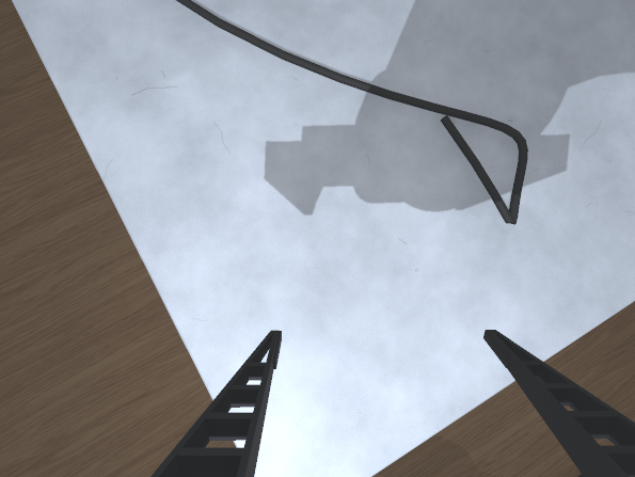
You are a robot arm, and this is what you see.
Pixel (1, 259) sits 1.008 m from the camera.
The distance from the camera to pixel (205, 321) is 0.216 m.
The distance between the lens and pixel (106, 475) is 0.949 m.
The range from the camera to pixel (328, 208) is 0.228 m.
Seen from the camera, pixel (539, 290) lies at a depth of 0.226 m.
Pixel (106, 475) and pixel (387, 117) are 1.320 m apart.
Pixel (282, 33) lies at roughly 0.242 m from the camera.
